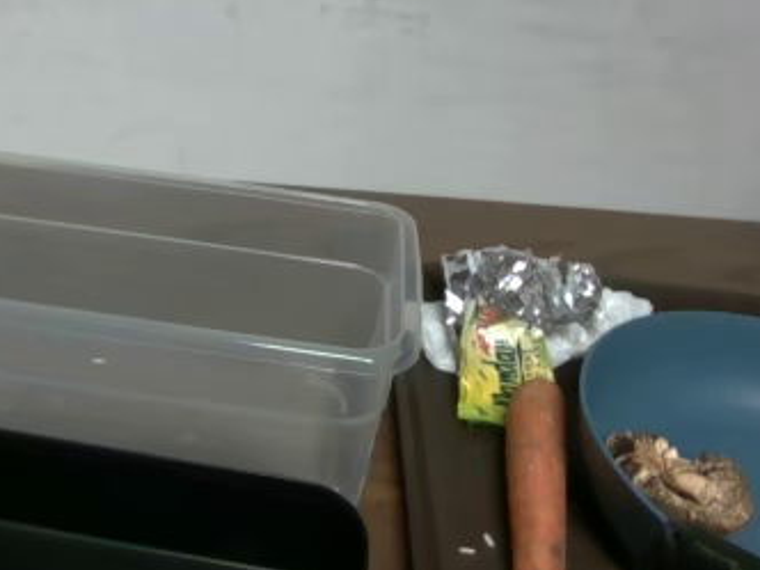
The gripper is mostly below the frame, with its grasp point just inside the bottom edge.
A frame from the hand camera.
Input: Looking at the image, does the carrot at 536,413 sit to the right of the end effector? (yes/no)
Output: Yes.
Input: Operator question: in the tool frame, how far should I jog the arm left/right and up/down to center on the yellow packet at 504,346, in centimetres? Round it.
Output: Right by 12 cm and down by 12 cm.
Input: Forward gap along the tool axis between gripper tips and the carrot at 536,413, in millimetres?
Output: 213 mm.
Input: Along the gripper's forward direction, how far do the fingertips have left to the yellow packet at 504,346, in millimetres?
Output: 277 mm.
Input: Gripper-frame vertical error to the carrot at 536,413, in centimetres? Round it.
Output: Down by 12 cm.
